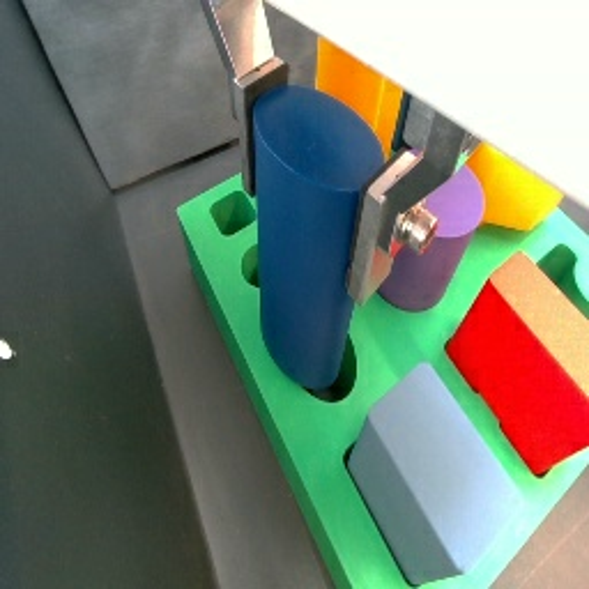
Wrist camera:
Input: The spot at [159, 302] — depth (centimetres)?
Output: 27.7
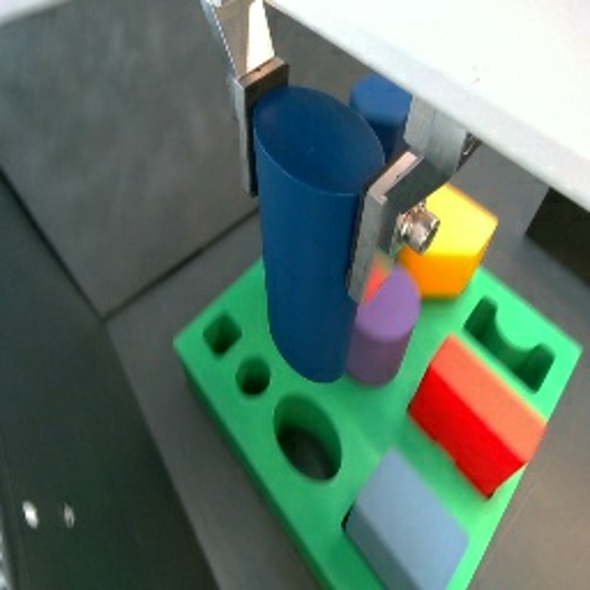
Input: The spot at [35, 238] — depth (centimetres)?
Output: 32.1
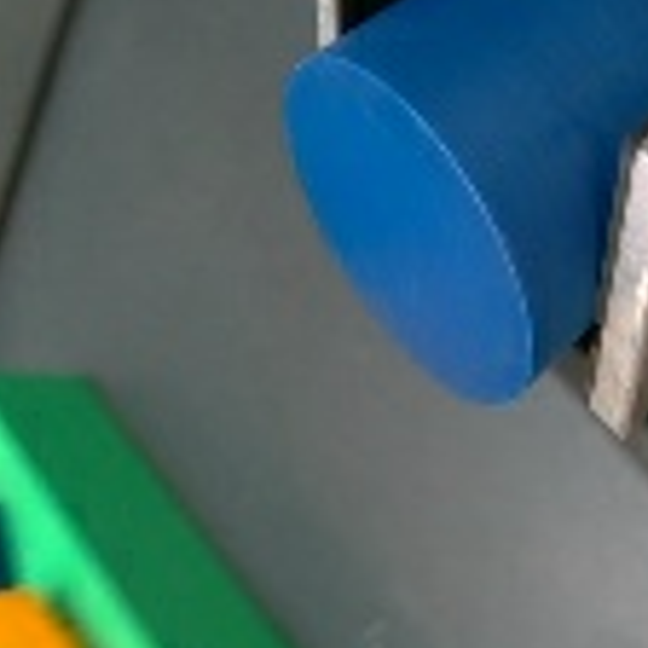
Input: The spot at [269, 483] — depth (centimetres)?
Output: 31.2
